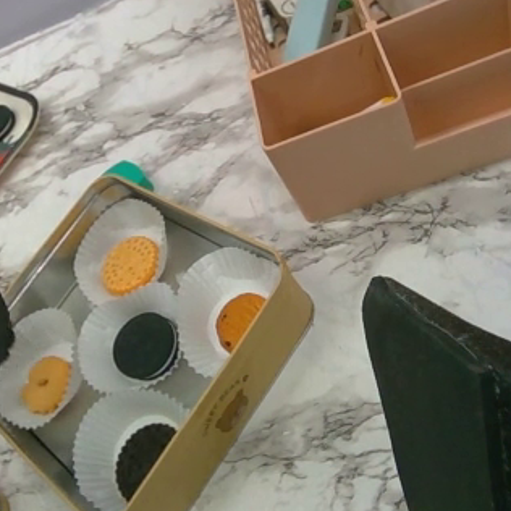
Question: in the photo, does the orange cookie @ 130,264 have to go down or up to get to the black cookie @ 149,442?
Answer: down

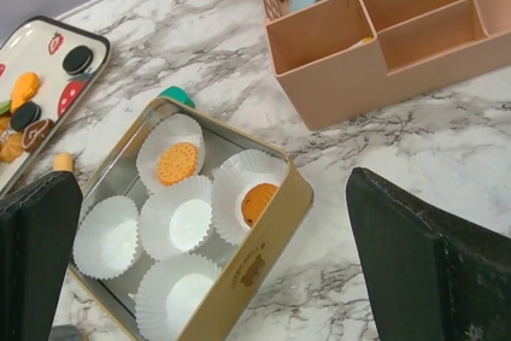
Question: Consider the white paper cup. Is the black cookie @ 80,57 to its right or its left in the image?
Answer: left

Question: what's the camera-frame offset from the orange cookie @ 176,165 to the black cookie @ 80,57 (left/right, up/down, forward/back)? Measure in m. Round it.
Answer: left: 0.16 m, up: 0.13 m, forward: 0.19 m

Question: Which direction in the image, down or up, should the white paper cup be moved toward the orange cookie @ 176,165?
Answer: up

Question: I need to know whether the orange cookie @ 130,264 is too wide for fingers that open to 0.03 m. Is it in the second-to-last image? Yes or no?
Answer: yes

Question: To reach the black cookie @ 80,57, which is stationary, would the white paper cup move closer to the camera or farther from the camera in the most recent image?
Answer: farther

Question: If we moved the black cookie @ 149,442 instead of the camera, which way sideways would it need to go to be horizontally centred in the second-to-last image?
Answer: right

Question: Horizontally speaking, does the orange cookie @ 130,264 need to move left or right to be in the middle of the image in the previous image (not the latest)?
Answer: right

